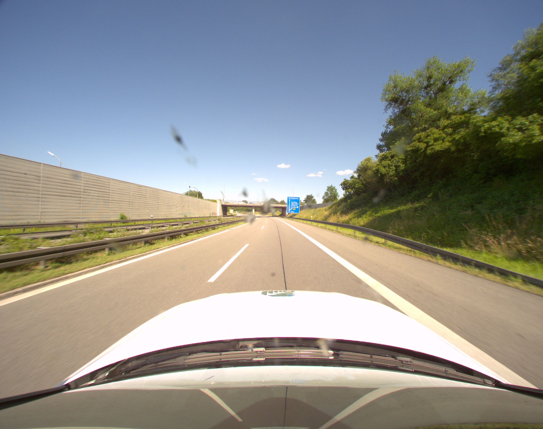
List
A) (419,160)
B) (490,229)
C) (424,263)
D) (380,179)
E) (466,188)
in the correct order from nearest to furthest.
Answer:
(424,263)
(490,229)
(466,188)
(419,160)
(380,179)

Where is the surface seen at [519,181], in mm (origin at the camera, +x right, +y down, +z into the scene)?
(13178, -1674, 10975)

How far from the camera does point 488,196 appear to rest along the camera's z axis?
10.9m

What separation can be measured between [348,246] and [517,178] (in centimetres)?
1196

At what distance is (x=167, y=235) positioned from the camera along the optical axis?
35.8 ft

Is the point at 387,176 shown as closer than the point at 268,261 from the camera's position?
No

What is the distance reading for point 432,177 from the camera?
19.8 m

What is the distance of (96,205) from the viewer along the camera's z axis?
25316 mm

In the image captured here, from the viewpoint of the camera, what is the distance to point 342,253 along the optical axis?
7801mm

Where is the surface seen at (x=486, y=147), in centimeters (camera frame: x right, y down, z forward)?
(1078, -330, 1039)

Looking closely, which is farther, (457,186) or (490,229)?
(457,186)

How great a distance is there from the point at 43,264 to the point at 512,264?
13.4 m

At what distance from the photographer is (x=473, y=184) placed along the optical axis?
1380 centimetres

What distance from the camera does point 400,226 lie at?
1479 centimetres

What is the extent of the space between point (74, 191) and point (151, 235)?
2143cm

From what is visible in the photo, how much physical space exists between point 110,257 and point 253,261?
498cm

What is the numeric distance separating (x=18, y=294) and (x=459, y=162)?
23.4 m

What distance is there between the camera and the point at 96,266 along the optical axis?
240 inches

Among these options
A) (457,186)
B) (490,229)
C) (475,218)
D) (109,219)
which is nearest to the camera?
(490,229)

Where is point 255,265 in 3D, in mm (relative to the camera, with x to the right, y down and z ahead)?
(-593, 1572, 6163)

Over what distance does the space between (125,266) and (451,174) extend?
24.2 metres

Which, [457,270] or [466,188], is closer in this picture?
[457,270]

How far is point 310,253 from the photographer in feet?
25.8
